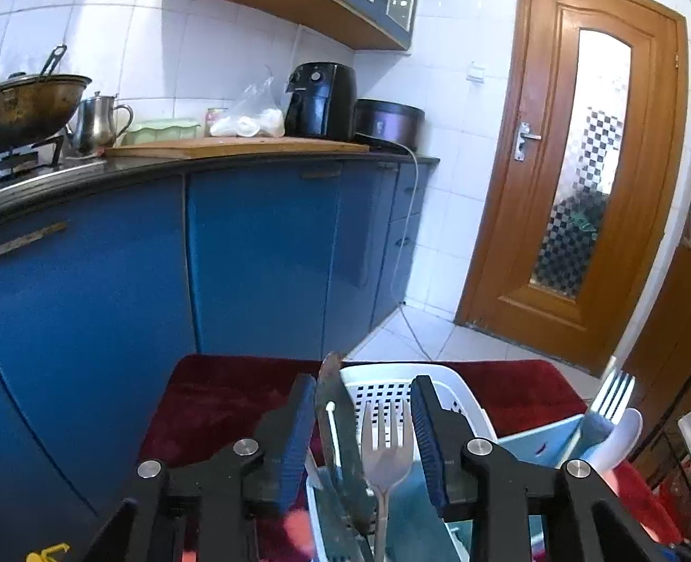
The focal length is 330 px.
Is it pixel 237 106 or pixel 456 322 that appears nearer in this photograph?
pixel 237 106

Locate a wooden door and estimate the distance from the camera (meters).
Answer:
(578,171), 1.126 meters

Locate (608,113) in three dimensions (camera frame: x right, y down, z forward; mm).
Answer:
(1109, -745, 953)

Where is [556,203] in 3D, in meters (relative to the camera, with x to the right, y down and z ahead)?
(0.923, -0.355, 1.228)

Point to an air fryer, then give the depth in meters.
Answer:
[320,102], 0.968 meters

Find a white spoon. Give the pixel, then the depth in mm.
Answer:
(624, 441), 150 mm

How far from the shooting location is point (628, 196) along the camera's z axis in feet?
3.332

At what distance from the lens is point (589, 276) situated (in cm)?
122.4

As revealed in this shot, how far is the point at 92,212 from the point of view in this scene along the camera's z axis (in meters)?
0.346

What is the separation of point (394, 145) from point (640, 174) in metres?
1.100

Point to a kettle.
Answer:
(97, 123)

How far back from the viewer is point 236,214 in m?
0.594

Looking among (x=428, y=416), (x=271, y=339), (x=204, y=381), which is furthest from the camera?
(x=271, y=339)

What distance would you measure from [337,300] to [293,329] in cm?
22.6

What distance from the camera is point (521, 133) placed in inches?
47.27

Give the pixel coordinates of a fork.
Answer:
(384, 449)

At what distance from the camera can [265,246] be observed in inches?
27.44

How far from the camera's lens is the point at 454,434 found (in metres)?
0.082

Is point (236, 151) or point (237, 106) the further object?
point (237, 106)

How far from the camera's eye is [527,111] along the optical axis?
1152mm

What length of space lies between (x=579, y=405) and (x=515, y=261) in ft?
3.807

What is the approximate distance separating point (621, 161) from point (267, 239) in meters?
1.439

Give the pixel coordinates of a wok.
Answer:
[8,115]
